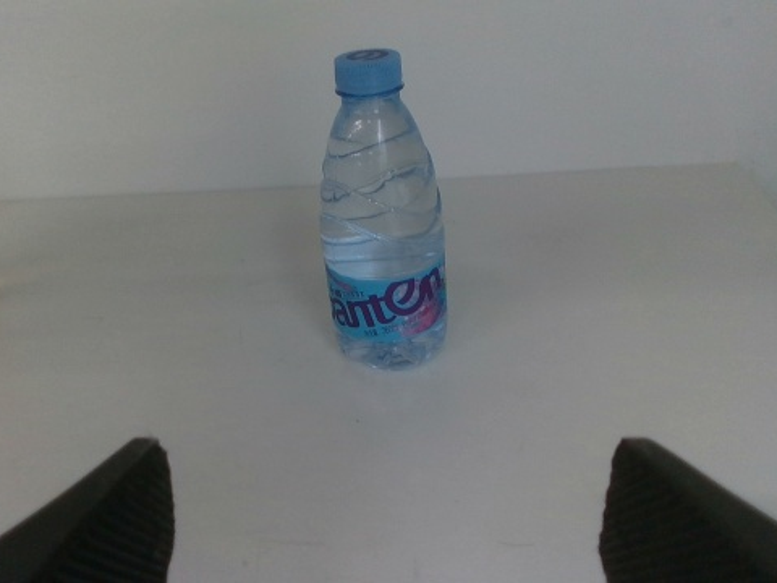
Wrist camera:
> how far ahead of the gripper tips is the bottle at 381,229 along its axis
[centimeters] Number only.
24.6
